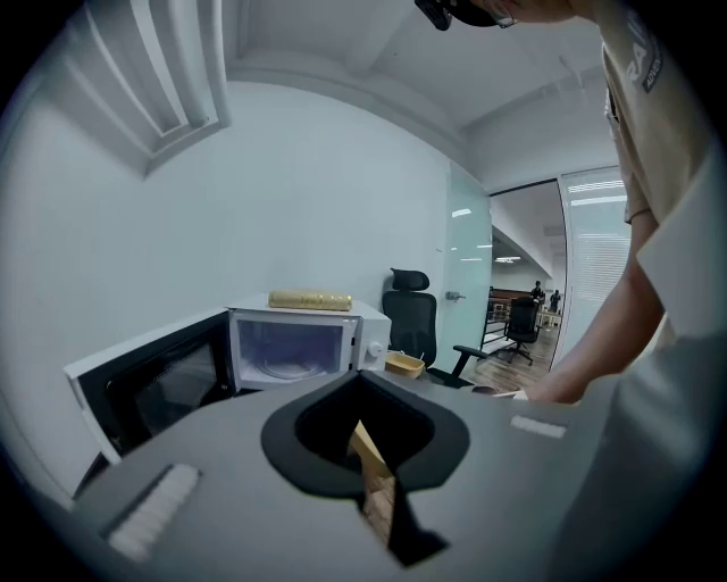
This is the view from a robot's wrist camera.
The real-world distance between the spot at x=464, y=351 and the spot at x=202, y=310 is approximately 66 inches.
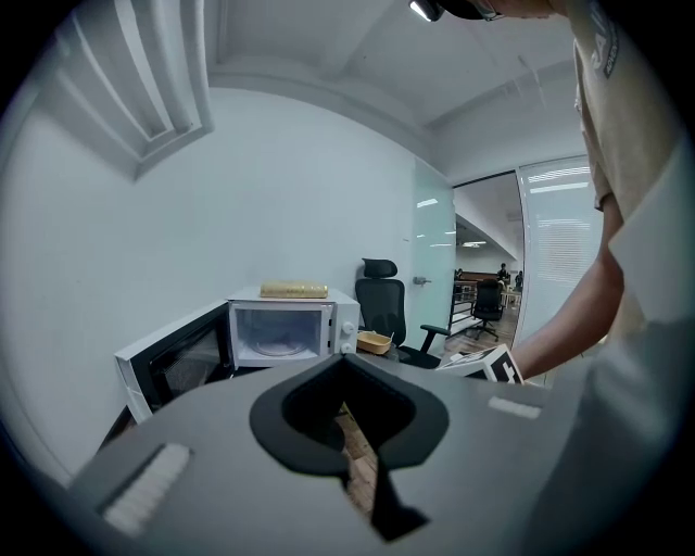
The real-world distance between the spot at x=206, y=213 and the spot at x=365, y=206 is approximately 47 inches.
